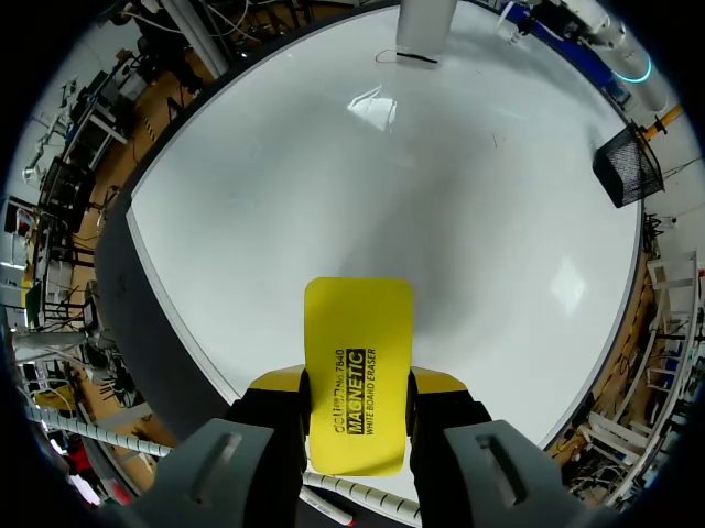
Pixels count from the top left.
How far away does pixel (420,396) sit from the point where this was shot? Measure in millimeters. Number only.
=> 73
Between pixel (376,165) and pixel (420,396), how far is it? Measure in millimeters. Number only.
=> 164
What is the Euclidean distance between pixel (250,300) and pixel (429,251)? Measure in millimeters. Number only.
=> 140
How much more distant from the viewpoint is pixel (301,76) than pixel (467,382)? Measure in millimeters. Number only.
=> 45
In this photo, does pixel (250,300) lie less than 300 millimeters from the point the shot was taken from? Reply YES or NO.
=> YES
Quick one: depth of pixel (376,165)? Measure in millimeters. Number only.
=> 173
What's the depth of pixel (340,154) in this frame? Measure in millimeters. Number only.
=> 176
